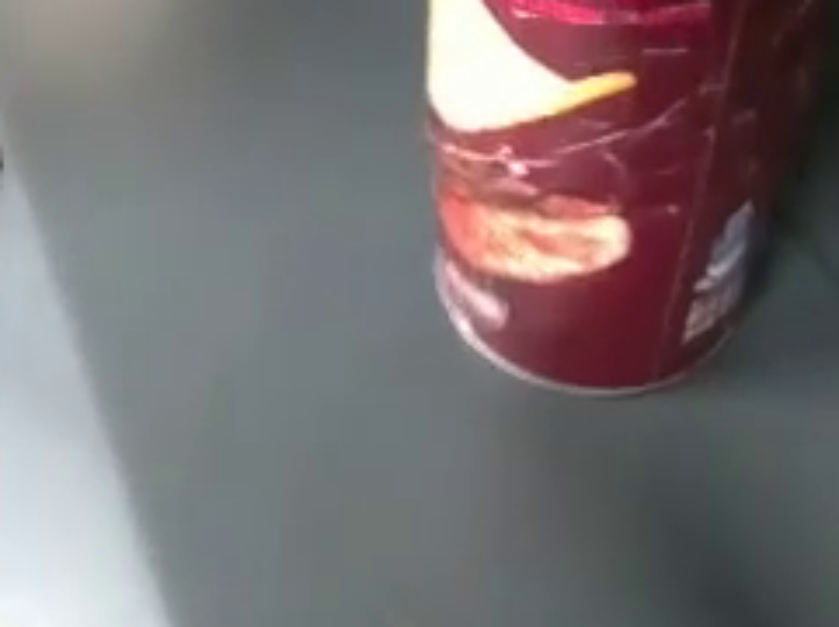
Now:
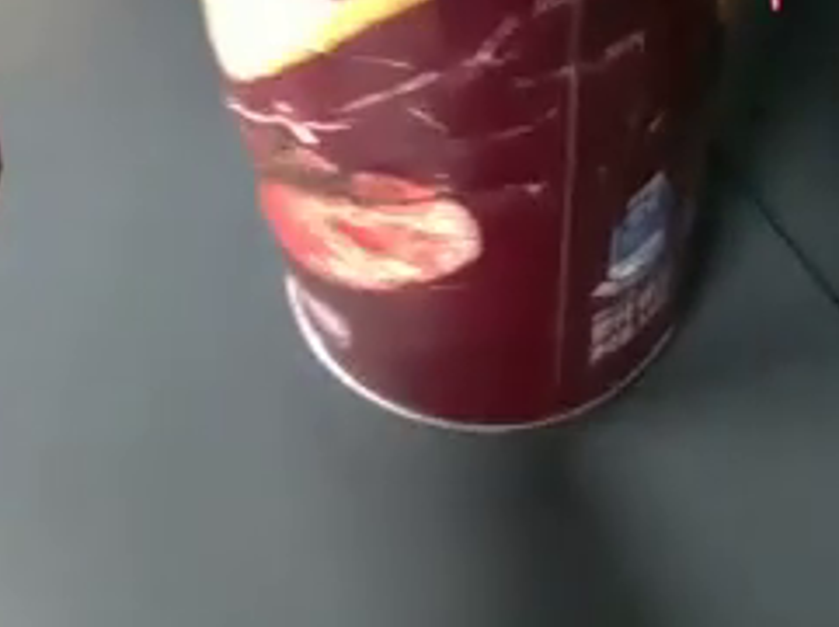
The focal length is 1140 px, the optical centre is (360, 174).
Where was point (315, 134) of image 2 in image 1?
[527, 168]
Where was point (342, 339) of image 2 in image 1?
[496, 321]
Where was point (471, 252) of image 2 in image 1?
[620, 253]
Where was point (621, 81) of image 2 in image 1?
[738, 140]
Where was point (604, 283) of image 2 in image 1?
[703, 280]
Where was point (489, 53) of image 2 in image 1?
[663, 119]
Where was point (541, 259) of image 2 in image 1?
[666, 259]
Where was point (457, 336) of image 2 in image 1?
[593, 317]
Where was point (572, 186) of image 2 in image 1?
[697, 207]
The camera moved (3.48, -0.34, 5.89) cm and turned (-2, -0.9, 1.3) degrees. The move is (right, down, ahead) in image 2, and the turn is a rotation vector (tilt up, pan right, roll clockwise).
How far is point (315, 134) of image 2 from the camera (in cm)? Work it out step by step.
Same point in image 1: (527, 168)
Lens distortion: small
Without the rotation = (527, 168) rotated by (2, 0.9, -1.3) degrees = (545, 124)
Disparity in x = 545 − 315 = 230 px
Pixels from centre = 545 − 360 = 185 px
Depth = (focal length × move right − pixels from centre × move ahead) ÷ disparity = (1140 × 3.48 − 185 × 5.89) ÷ 230 = (3967.2 − 1089.65) ÷ 230 = 2877.55 ÷ 230 = 12.5 cm
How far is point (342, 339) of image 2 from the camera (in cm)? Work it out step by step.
Same point in image 1: (496, 321)
Lens distortion: small
Without the rotation = (496, 321) rotated by (2, 0.9, -1.3) degrees = (516, 278)
Disparity in x = 516 − 342 = 174 px
Pixels from centre = 516 − 360 = 156 px
Depth = (focal length × move right − pixels from centre × move ahead) ÷ disparity = (1140 × 3.48 − 156 × 5.89) ÷ 174 = (3967.2 − 918.84) ÷ 174 = 3048.36 ÷ 174 = 17.5 cm
